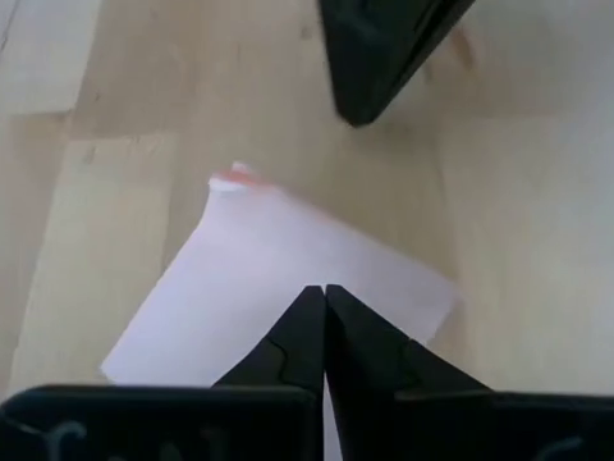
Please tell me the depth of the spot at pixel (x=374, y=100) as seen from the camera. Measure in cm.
13.0 cm, roughly.
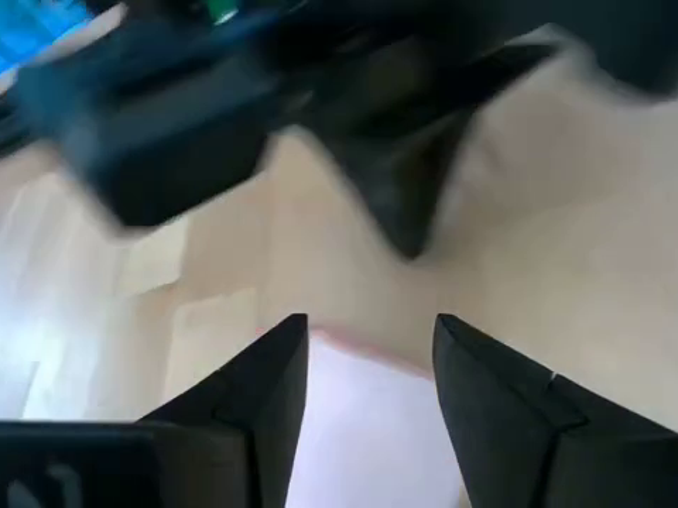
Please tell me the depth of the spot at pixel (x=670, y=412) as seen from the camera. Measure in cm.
13.4 cm, roughly.
